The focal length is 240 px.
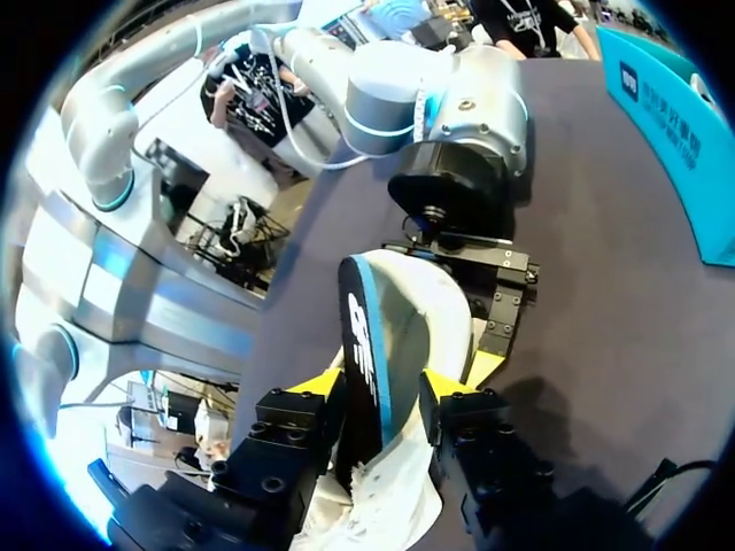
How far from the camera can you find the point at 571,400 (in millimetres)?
127

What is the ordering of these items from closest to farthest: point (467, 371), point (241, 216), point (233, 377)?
point (467, 371) < point (233, 377) < point (241, 216)

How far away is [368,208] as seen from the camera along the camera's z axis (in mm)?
350

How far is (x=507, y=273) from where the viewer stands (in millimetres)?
149

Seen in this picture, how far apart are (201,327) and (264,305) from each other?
0.304 metres

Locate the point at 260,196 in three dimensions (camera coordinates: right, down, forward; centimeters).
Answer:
(-160.2, -111.1, 270.1)

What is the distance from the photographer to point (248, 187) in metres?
2.543

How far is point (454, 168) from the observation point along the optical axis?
117mm

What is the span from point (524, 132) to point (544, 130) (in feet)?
0.441

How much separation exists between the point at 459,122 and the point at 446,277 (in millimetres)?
135

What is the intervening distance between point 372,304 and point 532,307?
0.482 feet

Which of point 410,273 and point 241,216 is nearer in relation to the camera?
point 410,273

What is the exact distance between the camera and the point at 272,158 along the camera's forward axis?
8.399 feet

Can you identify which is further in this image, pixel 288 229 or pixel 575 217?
pixel 288 229

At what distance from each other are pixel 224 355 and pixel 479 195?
741 millimetres

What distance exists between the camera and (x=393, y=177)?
0.138 meters

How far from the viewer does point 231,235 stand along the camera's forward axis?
1667 millimetres

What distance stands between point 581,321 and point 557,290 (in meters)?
0.036

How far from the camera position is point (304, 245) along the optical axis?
0.407 metres

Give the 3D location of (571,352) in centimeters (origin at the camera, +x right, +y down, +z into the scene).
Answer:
(14.9, 5.6, 14.3)

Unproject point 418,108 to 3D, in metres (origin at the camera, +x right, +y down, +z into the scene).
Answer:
(0.035, -0.176, 0.196)

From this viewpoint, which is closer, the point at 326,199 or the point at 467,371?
the point at 467,371

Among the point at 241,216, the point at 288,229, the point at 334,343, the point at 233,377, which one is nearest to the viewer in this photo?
the point at 334,343
